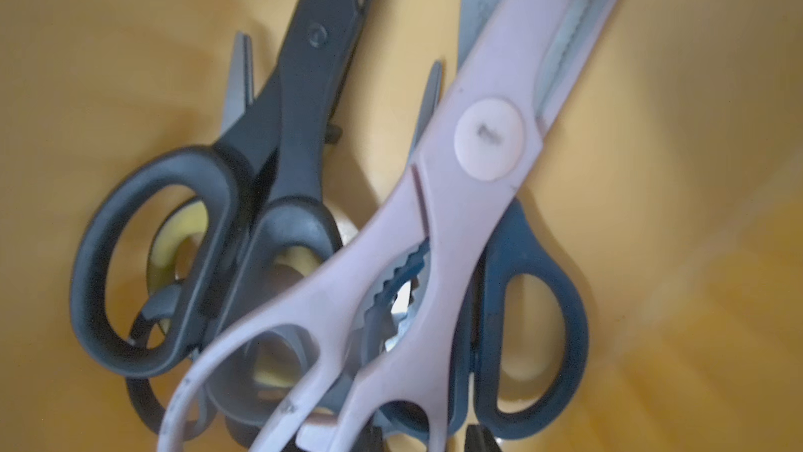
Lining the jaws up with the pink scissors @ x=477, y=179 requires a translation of 1 cm to the right and 6 cm up.
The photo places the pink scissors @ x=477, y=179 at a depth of 8 cm.
